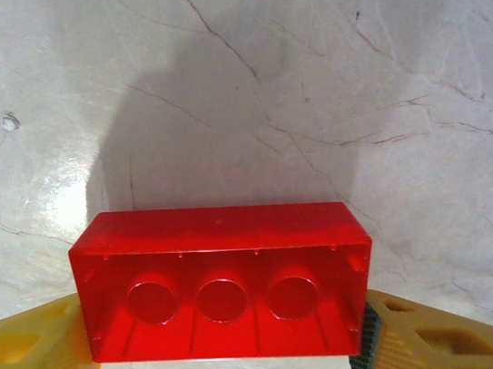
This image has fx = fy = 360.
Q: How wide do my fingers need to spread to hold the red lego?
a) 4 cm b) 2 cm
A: a)
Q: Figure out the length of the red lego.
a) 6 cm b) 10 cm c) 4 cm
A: a)
